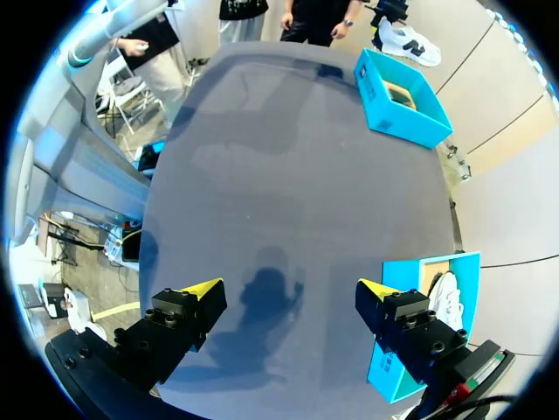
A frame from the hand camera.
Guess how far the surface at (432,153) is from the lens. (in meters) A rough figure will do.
0.53m
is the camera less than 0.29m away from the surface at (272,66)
no
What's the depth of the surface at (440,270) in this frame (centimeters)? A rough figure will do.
42cm
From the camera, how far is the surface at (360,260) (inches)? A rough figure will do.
16in
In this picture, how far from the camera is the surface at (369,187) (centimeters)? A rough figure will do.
46cm
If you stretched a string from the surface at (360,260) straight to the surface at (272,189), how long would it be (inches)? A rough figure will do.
11in
